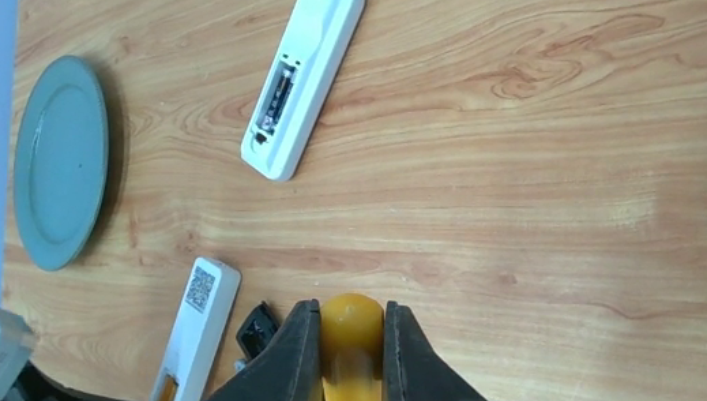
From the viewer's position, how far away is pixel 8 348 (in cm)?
31.1

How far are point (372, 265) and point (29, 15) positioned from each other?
2.060 ft

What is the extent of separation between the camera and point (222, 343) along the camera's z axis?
43.0cm

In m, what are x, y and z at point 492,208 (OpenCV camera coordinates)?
(0.071, 0.004, 0.301)

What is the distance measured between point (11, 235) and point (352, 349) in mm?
727

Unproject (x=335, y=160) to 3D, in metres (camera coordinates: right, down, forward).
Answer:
(-0.011, -0.025, 0.375)

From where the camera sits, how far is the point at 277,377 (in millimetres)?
91

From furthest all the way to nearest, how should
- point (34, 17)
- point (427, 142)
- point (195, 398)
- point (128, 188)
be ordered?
point (34, 17), point (128, 188), point (195, 398), point (427, 142)

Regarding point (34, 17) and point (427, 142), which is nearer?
point (427, 142)

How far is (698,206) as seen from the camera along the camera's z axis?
0.24 metres

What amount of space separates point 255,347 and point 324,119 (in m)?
0.16

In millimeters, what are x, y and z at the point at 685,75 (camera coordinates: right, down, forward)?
(140, -52, 250)

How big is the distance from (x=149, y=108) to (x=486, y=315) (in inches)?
14.64

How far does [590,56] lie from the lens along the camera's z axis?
10.90 inches

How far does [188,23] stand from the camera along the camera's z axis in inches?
19.70

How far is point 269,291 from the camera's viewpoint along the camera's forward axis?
0.40 m

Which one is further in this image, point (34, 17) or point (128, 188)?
point (34, 17)

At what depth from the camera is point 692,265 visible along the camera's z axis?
0.783 ft

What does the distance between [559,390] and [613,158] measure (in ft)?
0.36

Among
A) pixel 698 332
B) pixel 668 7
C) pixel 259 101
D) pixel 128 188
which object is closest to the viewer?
pixel 698 332

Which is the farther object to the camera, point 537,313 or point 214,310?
point 214,310

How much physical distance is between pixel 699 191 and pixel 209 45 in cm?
37.0

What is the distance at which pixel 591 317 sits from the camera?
0.861 ft
